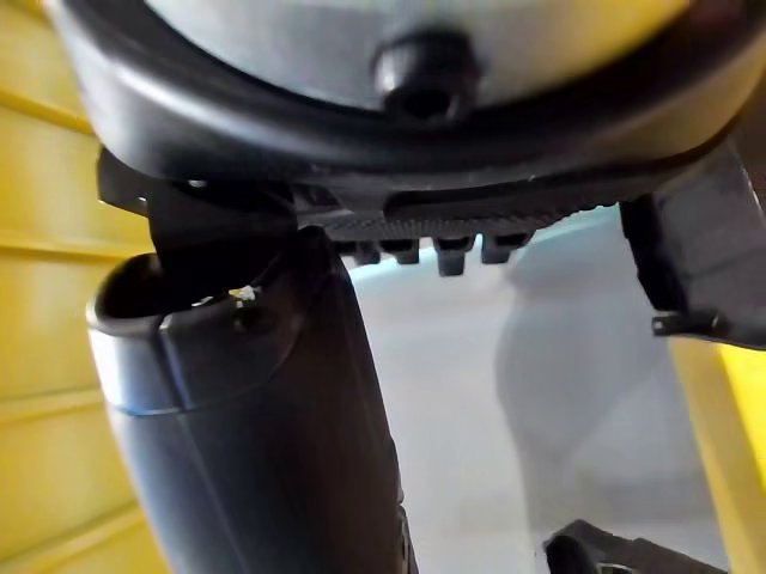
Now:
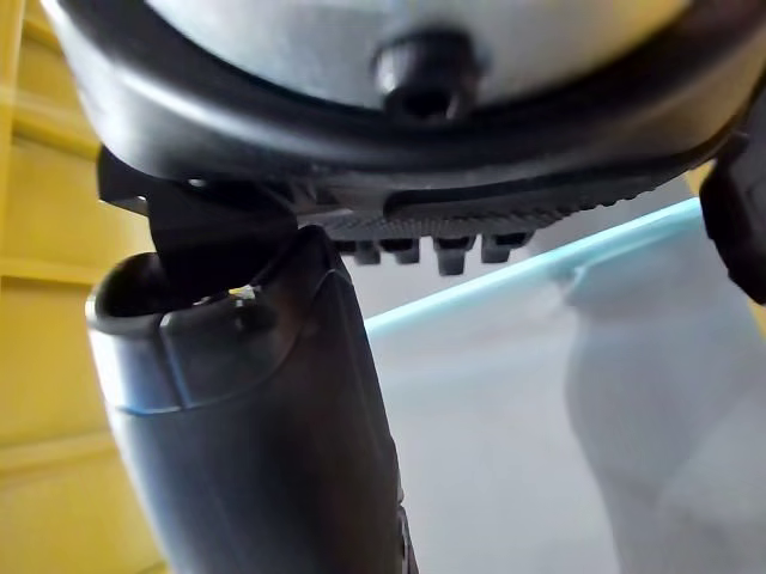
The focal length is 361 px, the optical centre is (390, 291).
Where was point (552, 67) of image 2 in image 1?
moved
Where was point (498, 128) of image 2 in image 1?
moved
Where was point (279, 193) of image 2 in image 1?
on the gripper
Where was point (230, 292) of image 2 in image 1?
on the gripper
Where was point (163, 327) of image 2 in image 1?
on the gripper
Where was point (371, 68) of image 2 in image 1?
moved
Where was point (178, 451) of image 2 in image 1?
on the gripper
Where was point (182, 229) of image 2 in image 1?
on the gripper
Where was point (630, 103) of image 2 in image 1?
on the gripper
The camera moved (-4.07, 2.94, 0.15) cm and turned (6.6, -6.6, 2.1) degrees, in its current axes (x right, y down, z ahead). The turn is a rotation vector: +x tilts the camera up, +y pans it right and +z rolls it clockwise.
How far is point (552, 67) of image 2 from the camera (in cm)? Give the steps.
In image 1: it moved, so can't triangulate
Estimated depth ≈ 8.4 cm
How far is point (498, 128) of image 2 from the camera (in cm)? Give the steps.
In image 1: it moved, so can't triangulate
Estimated depth ≈ 9.2 cm
